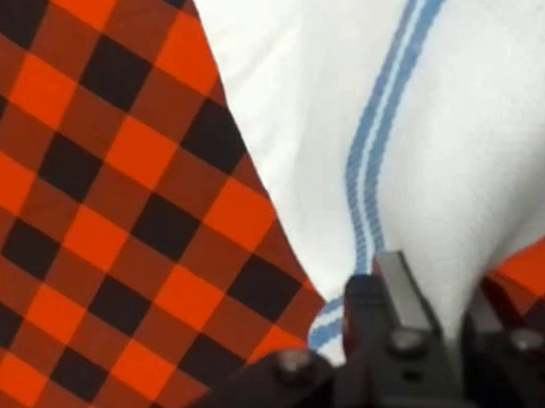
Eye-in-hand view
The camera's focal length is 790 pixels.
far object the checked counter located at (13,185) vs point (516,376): The checked counter located at (13,185)
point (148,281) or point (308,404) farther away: Point (148,281)
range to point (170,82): 513 millimetres
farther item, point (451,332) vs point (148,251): Point (148,251)
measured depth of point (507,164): 163 millimetres
